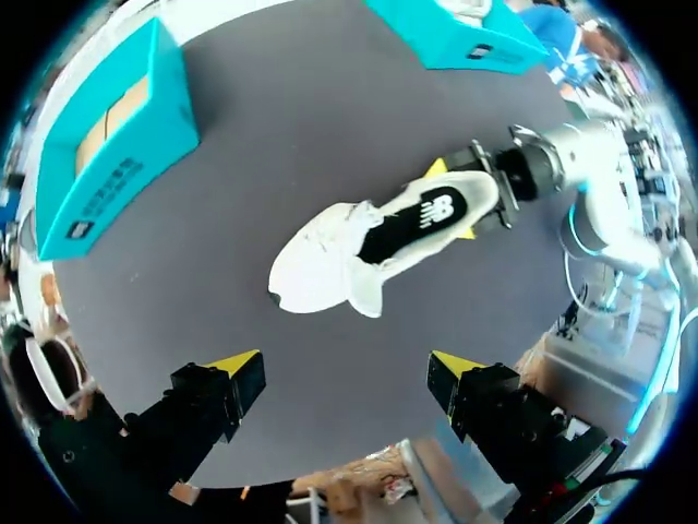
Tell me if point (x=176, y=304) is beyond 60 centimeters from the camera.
no
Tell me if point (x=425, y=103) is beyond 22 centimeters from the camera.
yes
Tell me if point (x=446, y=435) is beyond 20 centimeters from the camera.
yes
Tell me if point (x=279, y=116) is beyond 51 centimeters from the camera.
no
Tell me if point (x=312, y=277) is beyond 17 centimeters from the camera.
yes
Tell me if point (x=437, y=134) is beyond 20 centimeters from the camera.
yes
